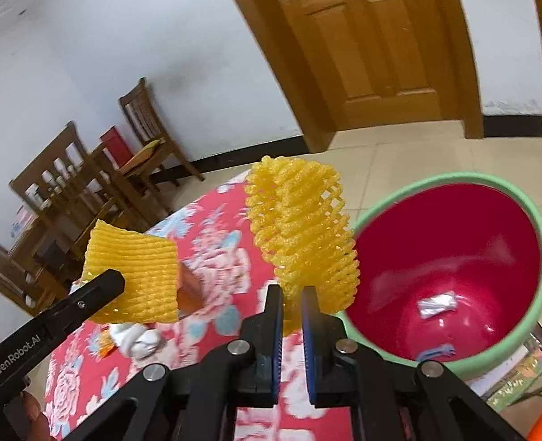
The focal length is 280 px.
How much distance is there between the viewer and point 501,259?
274mm

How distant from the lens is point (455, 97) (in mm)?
1102

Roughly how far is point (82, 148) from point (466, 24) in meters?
1.748

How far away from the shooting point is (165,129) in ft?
6.461

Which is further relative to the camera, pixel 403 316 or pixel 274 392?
pixel 403 316

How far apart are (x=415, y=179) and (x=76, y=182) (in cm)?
151.9

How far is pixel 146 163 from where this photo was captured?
169.5 cm

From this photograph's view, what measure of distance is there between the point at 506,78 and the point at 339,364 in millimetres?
1367

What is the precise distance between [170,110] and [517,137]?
2.164 m

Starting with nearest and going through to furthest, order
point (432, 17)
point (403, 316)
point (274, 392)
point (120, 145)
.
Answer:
point (274, 392) < point (403, 316) < point (432, 17) < point (120, 145)

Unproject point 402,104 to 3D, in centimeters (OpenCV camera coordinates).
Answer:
(71.2, -64.6, 130.1)

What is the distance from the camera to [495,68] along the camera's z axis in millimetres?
743

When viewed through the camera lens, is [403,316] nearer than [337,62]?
Yes

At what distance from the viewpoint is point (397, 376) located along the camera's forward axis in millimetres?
64

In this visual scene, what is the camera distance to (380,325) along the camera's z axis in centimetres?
39.0

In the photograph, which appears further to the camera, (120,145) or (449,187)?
(120,145)

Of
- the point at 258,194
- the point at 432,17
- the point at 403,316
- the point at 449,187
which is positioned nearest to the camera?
the point at 258,194

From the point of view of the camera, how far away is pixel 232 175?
1.893 metres

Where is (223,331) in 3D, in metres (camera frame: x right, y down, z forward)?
(-0.051, 0.116, 0.269)

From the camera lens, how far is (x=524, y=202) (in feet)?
0.626

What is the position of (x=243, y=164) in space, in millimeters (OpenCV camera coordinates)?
(-201, -397, 1927)

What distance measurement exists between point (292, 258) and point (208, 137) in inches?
75.06

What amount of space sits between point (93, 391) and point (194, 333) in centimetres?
21.4
